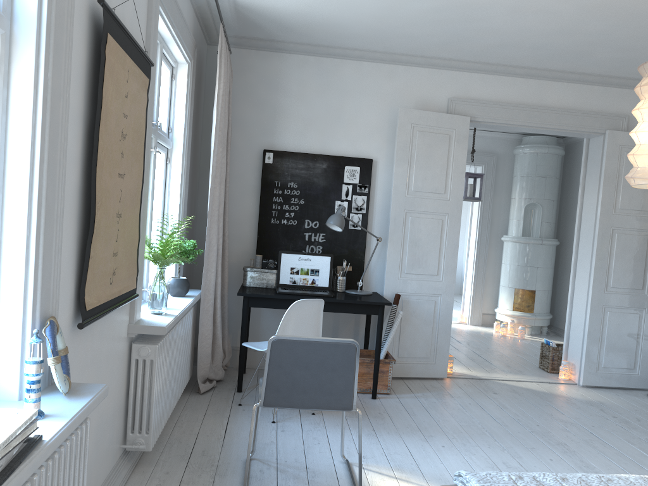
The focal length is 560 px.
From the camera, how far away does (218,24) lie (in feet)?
14.6

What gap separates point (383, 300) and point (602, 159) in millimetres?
2531

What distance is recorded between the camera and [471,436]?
3.69m

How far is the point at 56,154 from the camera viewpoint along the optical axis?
1.67 meters

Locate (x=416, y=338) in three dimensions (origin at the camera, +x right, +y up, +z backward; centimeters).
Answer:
(81, -75, -494)

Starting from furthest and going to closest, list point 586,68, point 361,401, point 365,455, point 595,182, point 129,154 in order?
1. point 595,182
2. point 586,68
3. point 361,401
4. point 365,455
5. point 129,154

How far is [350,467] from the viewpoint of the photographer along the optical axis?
3059 mm

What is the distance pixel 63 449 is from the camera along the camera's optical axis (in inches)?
60.9

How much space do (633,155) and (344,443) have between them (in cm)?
221

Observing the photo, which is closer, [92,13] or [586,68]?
[92,13]

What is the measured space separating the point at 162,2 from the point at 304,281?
7.74 feet

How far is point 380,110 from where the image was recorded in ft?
16.2

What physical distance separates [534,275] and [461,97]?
3557mm

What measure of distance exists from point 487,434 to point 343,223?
1.86m

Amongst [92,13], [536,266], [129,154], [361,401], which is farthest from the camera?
[536,266]

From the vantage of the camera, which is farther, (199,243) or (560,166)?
(560,166)

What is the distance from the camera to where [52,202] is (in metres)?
1.66

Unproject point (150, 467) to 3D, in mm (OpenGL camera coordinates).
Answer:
(-888, -1101, -2878)

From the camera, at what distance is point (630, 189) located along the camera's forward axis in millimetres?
5075

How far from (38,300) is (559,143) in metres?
8.00

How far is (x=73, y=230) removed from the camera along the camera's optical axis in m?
1.91

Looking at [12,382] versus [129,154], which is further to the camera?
[129,154]

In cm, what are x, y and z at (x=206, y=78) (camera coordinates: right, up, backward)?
(-100, 149, -478)
